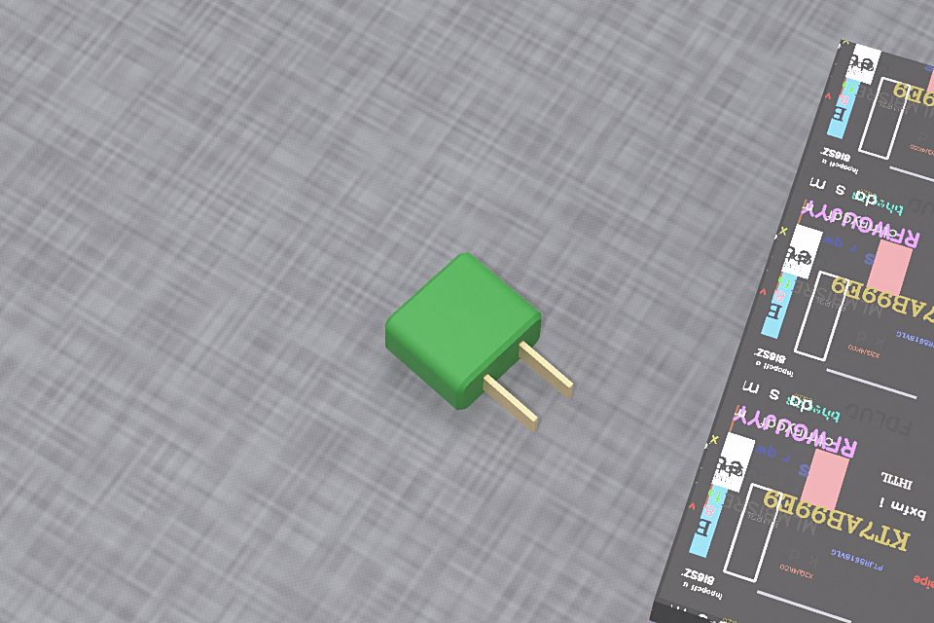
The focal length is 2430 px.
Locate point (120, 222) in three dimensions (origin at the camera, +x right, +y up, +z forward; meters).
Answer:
(-0.089, 0.023, 0.623)

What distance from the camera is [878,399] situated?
537 mm

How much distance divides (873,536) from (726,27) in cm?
18.3

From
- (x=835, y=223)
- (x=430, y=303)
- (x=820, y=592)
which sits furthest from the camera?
(x=430, y=303)

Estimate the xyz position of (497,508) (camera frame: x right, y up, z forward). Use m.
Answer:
(0.007, -0.048, 0.588)

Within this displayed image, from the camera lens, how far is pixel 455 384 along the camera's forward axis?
587mm

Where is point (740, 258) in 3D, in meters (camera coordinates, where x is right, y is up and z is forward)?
(0.070, 0.014, 0.622)

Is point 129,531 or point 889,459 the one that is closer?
point 889,459

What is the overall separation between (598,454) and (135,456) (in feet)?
0.371

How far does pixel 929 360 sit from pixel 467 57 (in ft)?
0.551

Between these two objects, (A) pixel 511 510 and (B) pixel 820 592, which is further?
(A) pixel 511 510

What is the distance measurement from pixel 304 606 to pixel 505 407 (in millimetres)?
69

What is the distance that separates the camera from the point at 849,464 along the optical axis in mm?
529

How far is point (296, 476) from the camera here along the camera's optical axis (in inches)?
23.26

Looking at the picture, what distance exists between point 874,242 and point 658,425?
0.077m

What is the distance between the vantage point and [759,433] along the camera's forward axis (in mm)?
532

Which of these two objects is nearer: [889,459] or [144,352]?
[889,459]

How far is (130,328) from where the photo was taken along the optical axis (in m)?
0.609

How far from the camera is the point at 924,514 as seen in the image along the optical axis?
1.719 ft

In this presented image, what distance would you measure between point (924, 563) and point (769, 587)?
34 mm

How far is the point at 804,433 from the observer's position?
20.96 inches

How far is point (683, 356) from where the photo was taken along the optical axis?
60.8cm

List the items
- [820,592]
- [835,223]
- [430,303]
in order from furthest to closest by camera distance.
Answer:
[430,303] > [835,223] > [820,592]
